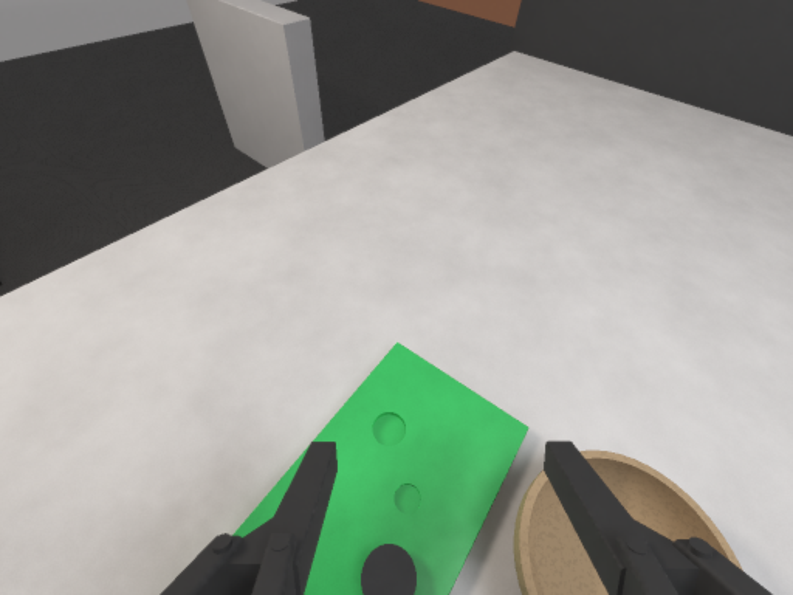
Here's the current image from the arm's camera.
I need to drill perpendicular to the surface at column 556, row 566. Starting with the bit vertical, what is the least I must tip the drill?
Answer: 0 degrees
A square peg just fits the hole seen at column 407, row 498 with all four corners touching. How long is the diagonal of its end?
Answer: 15 mm
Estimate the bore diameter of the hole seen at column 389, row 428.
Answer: 21 mm
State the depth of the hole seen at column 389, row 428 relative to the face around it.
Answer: 5 mm
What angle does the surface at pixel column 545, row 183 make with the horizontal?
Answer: 0 degrees
